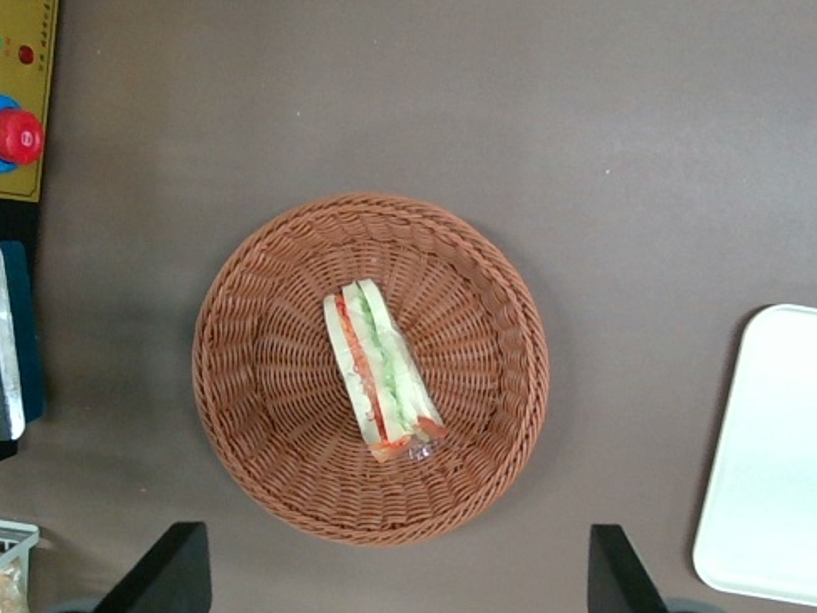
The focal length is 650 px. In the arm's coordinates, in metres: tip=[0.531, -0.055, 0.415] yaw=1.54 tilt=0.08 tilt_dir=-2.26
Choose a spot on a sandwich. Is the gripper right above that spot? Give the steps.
Sandwich: at (378, 369)
Going straight down, the gripper lands at: (466, 334)
Offset right in the picture ≈ -0.065 m
Offset up in the picture ≈ -0.019 m
Picture right, in the arm's axes = (cos(yaw), sin(yaw)) = (cos(1.54), sin(1.54)) = (0.031, 1.000)
Picture up, in the arm's axes = (-sin(yaw), cos(yaw)) = (-1.000, 0.031)
Move = offset right · picture right + offset up · picture up = -0.065 · (0.031, 1.000) + (-0.019) · (-1.000, 0.031) = (0.017, -0.066) m
Target = tip + move = (0.531, -0.055) + (0.017, -0.066) = (0.548, -0.121) m
Distance to move = √(0.017² + (-0.066)²) = 0.068 m
Lined up (within 0.02 m)? 0.068 ≥ 0.02, so no
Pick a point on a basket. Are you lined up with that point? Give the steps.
Basket: at (274, 466)
Going straight down, the gripper lands at: (466, 334)
Offset right in the picture ≈ -0.169 m
Offset up in the picture ≈ -0.116 m
Picture right, in the arm's axes = (cos(yaw), sin(yaw)) = (cos(1.54), sin(1.54)) = (0.031, 1.000)
Picture up, in the arm's axes = (-sin(yaw), cos(yaw)) = (-1.000, 0.031)
Move = offset right · picture right + offset up · picture up = -0.169 · (0.031, 1.000) + (-0.116) · (-1.000, 0.031) = (0.111, -0.173) m
Target = tip + move = (0.531, -0.055) + (0.111, -0.173) = (0.642, -0.228) m
Distance to move = √(0.111² + (-0.173)²) = 0.206 m
Lined up (within 0.02 m)? 0.206 ≥ 0.02, so no
